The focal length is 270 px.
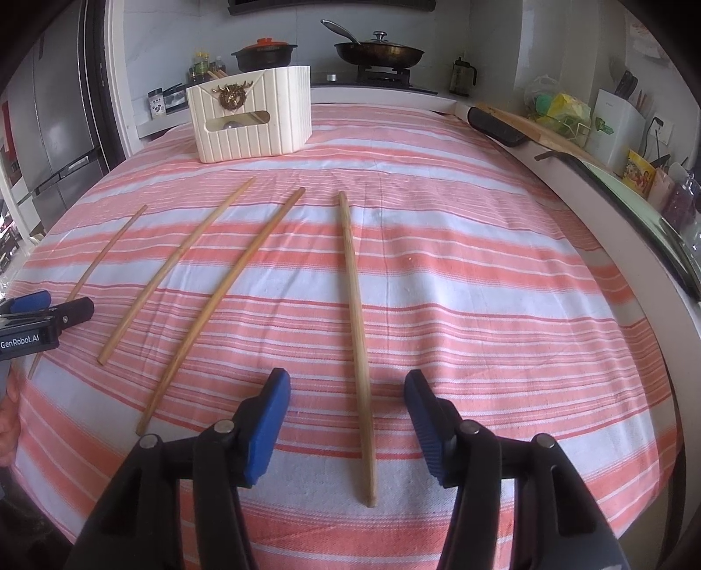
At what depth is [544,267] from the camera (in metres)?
0.180

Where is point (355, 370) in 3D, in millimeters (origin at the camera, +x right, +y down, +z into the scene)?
(4, 32, 127)

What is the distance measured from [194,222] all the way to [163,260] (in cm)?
5.3

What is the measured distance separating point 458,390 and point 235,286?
0.467 feet

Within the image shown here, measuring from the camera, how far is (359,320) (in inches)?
5.75

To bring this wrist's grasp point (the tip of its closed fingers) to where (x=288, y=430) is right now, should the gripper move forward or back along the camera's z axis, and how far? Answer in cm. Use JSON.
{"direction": "back", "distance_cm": 2.3}

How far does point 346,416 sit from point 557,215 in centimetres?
33.6

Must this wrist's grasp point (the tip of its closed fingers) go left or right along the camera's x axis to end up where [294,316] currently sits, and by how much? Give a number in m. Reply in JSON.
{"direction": "left", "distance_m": 0.030}

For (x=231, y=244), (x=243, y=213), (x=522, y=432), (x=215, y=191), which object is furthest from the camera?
(x=215, y=191)

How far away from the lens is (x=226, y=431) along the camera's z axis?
70 millimetres

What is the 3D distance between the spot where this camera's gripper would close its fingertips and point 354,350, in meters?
0.014

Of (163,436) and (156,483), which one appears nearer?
(156,483)

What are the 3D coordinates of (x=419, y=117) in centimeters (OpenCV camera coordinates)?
(17.7, -44.6, 51.9)

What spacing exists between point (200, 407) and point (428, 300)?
0.137 m

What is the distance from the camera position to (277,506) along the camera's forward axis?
8.3cm

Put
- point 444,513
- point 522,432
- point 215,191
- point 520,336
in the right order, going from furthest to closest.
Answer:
point 215,191 > point 520,336 > point 522,432 > point 444,513

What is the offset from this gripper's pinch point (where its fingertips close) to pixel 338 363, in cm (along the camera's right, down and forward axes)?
(-0.5, -0.7, 0.0)

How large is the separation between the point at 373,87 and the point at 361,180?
0.620 m

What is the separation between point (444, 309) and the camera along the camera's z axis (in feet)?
0.493

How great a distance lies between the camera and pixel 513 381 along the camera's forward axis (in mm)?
121

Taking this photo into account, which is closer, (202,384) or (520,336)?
(202,384)

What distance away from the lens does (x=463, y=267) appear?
0.574 feet

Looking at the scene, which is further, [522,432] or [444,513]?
[522,432]

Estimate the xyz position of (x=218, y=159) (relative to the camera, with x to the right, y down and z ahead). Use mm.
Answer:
(-182, -205, 313)

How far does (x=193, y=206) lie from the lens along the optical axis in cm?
23.1

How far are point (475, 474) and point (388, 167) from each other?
30.5cm

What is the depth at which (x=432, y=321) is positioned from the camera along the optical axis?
5.68 inches
